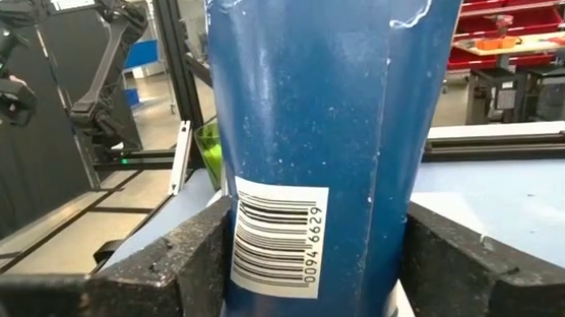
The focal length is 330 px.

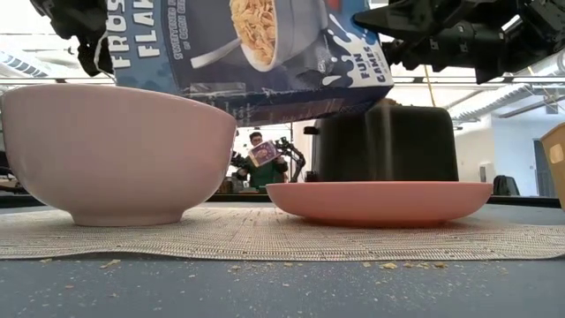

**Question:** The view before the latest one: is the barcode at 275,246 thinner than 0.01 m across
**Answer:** no

